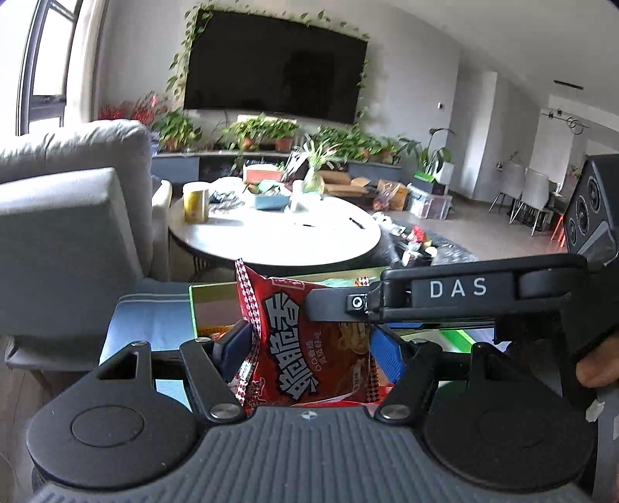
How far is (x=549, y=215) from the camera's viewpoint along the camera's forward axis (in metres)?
3.662

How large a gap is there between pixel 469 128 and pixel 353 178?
2.504 meters

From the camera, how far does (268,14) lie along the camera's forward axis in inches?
70.81

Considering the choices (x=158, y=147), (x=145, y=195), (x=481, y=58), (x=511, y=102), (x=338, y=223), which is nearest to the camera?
(x=145, y=195)

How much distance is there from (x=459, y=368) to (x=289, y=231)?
0.832 meters

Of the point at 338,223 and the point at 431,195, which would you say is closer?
the point at 338,223

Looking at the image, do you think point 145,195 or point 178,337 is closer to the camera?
point 178,337

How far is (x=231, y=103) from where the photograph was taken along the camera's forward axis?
2.112 meters

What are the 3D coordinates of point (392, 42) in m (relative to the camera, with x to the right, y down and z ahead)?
(0.853, -2.265, 2.317)

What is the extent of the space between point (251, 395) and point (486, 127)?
4.720 metres

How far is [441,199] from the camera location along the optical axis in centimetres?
270.8

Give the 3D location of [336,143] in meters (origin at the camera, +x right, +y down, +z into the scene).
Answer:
(0.237, -1.070, 2.525)

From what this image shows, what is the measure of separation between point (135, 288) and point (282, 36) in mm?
2497

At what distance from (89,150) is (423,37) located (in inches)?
138.37

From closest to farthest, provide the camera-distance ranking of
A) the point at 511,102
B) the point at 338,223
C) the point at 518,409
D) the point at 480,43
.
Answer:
the point at 518,409 → the point at 338,223 → the point at 480,43 → the point at 511,102

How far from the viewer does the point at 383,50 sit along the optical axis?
233.6 centimetres

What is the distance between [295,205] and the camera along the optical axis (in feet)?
3.711

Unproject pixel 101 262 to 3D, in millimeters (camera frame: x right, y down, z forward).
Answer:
(-346, 4, 393)

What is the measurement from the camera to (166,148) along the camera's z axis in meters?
1.954

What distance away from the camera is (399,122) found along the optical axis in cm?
283.5

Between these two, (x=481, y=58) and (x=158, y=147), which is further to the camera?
(x=481, y=58)

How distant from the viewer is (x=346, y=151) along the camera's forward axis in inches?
100.50

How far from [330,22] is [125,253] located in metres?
2.742
